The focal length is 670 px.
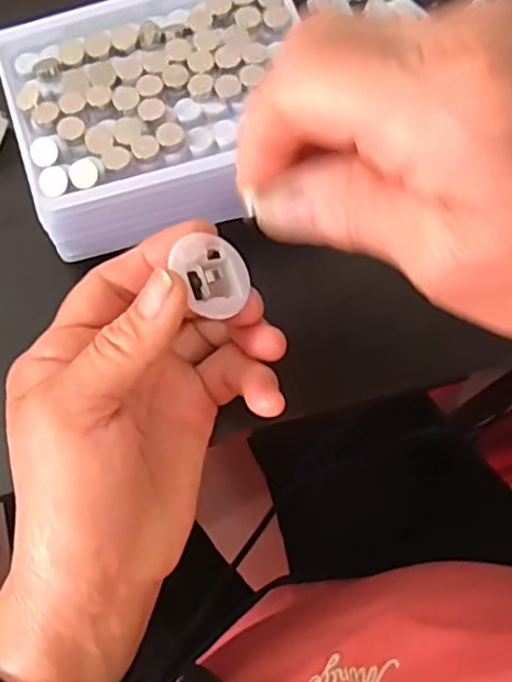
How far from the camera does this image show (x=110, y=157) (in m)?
0.27

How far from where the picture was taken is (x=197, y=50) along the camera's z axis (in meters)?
0.29

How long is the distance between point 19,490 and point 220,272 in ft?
0.36

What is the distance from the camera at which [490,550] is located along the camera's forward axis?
0.52 meters

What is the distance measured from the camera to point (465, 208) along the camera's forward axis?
0.515 feet

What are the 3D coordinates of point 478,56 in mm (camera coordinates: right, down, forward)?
(46, -59, 149)

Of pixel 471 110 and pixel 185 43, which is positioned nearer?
pixel 471 110

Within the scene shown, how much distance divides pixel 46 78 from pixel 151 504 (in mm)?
185

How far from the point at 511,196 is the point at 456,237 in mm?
14

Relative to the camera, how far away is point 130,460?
22.9 centimetres

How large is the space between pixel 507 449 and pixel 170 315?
38.7cm

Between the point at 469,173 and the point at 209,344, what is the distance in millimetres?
150

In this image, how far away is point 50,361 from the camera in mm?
241

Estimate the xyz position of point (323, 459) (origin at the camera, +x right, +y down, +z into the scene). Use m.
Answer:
(0.055, 0.101, 0.561)

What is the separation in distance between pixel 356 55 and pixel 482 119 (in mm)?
37

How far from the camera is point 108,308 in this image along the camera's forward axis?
253 millimetres

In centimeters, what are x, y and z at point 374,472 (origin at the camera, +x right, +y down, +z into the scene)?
(9.8, 11.1, 55.6)

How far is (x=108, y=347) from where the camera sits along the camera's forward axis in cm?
22.6

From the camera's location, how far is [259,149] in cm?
19.9
